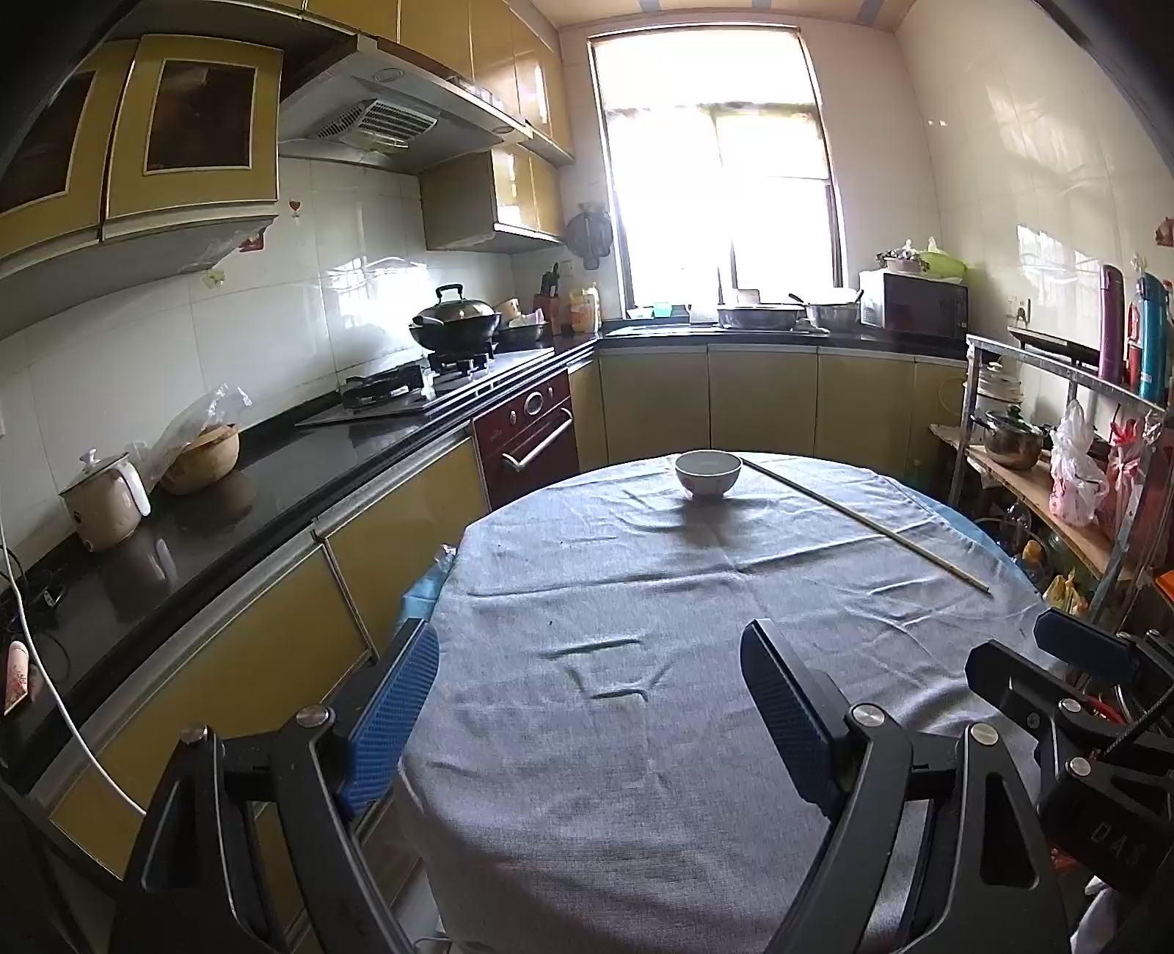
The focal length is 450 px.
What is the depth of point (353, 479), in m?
0.571
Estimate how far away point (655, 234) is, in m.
1.953
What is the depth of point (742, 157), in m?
1.626
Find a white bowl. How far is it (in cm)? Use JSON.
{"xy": [706, 474], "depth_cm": 68.9}
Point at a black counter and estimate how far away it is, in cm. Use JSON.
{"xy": [221, 514], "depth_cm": 48.2}
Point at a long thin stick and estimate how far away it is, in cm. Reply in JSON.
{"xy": [865, 519], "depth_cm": 60.1}
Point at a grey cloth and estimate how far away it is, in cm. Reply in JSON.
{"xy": [661, 661], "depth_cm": 42.6}
